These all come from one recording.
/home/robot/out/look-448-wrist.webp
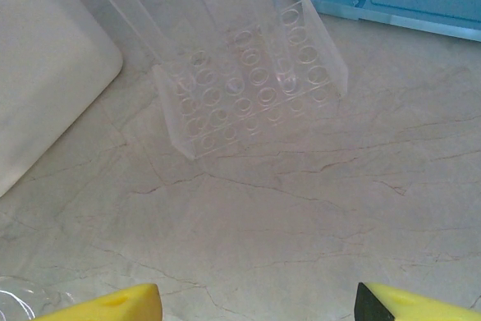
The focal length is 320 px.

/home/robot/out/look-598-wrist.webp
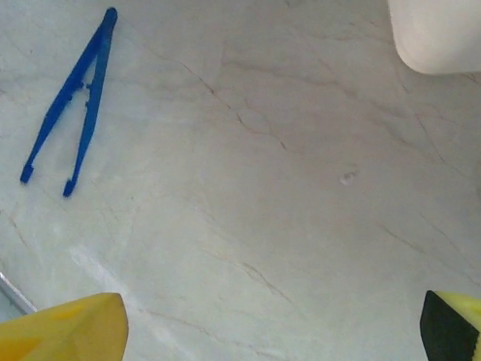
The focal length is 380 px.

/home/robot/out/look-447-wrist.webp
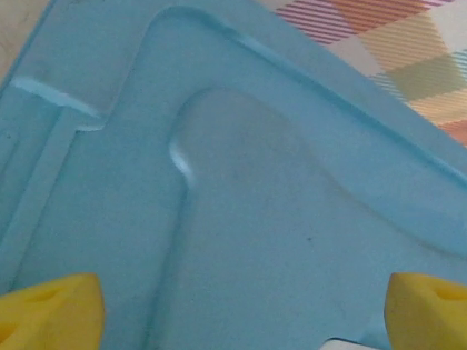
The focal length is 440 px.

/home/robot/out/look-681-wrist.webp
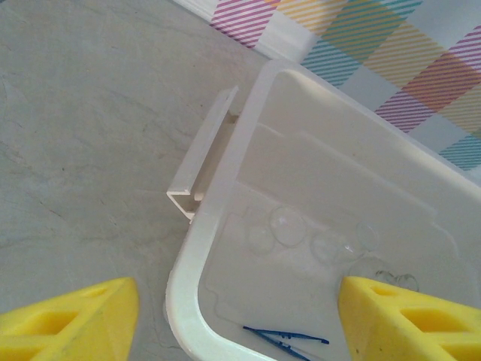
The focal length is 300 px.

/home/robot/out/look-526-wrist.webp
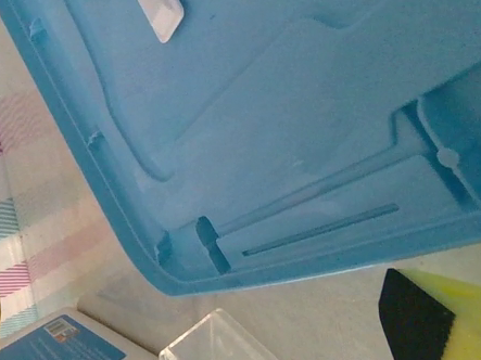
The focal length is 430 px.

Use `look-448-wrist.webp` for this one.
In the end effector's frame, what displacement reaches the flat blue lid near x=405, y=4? 5 inches to the right / 3 inches up / 9 inches forward
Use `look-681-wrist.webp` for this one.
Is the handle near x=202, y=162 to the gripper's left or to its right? left
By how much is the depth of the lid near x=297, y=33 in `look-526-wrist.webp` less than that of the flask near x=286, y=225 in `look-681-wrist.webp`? 11 inches
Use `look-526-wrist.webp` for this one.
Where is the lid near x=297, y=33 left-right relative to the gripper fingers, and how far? 1 inch to the right
